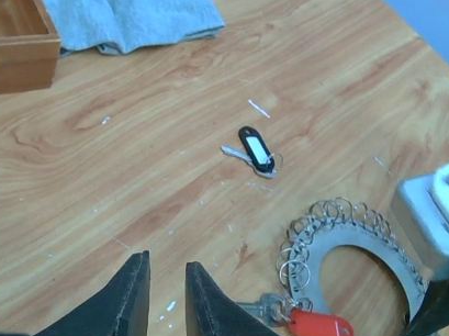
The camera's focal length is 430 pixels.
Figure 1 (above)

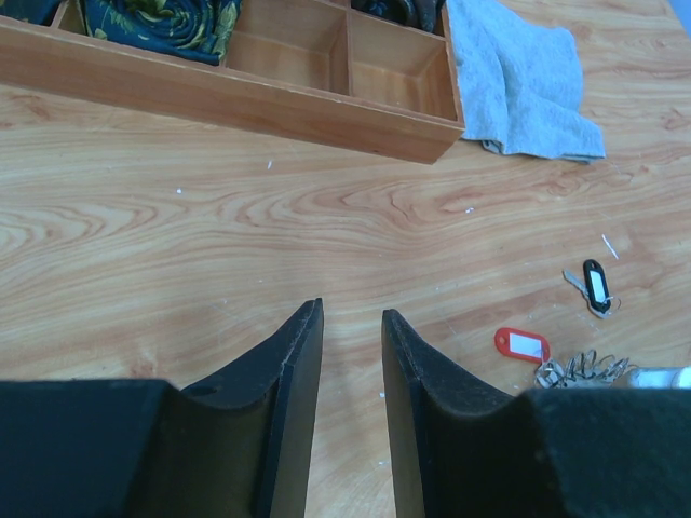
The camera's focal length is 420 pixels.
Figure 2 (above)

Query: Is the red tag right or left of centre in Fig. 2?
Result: right
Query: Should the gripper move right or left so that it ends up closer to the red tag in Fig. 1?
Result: right
